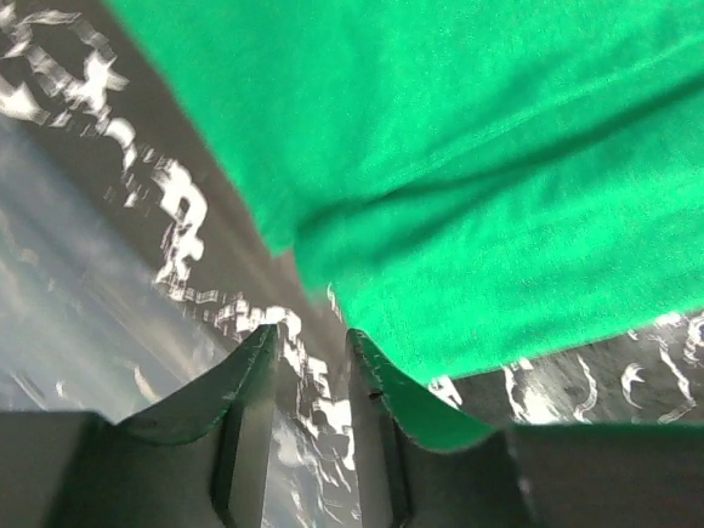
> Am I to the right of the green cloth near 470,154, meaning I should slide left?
no
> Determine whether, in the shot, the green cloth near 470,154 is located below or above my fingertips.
above
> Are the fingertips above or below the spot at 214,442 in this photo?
above
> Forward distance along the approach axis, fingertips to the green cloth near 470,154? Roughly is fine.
around 6 cm
